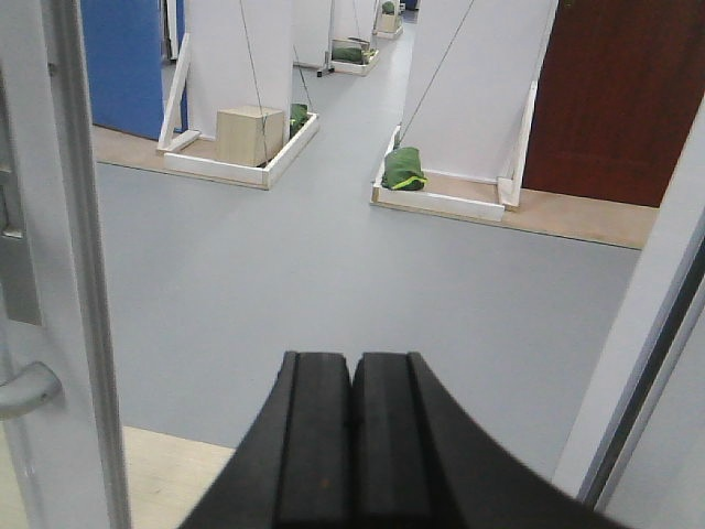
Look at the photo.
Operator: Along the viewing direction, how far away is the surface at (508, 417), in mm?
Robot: 1500 millimetres
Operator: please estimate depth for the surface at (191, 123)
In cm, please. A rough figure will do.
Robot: 317 centimetres
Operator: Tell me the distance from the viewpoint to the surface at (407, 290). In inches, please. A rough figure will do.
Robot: 79 inches
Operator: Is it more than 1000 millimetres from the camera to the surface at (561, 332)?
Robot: yes
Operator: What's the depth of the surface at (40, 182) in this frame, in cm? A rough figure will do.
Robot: 36 centimetres
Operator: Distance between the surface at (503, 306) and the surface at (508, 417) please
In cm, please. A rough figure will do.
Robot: 56 centimetres
